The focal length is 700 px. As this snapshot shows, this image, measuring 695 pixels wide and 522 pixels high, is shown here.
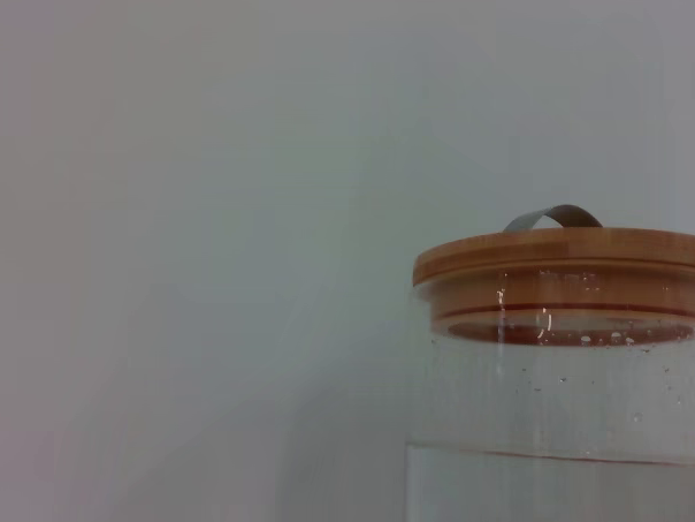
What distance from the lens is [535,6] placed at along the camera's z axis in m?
0.510

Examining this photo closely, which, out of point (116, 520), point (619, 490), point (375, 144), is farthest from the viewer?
point (375, 144)

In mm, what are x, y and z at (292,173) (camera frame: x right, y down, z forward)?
(-35, -56, 452)

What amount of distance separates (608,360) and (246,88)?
0.946 feet

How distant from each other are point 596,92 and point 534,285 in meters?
0.271

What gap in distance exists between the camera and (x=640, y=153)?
497 mm

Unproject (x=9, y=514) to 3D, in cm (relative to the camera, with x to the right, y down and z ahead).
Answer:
(-18.3, 13.8, 38.1)

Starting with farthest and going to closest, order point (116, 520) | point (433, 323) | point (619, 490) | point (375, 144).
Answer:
point (375, 144)
point (116, 520)
point (433, 323)
point (619, 490)

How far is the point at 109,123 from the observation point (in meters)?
0.439

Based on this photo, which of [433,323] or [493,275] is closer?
[493,275]

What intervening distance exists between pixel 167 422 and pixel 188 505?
0.048 m

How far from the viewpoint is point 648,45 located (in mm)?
517

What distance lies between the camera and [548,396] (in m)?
0.288

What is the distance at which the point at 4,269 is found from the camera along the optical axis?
0.409m

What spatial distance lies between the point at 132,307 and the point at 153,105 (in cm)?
12.9

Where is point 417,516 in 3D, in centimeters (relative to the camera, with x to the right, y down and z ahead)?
(3.2, 11.6, 31.9)

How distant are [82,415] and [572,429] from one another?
0.269 m

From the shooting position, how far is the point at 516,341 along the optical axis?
0.302 m

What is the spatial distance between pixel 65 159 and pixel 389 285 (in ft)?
0.702

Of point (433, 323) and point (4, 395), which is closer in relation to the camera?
point (433, 323)

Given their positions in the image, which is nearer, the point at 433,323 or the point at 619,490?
the point at 619,490

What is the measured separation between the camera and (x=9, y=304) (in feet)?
1.330

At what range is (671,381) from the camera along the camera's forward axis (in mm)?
290
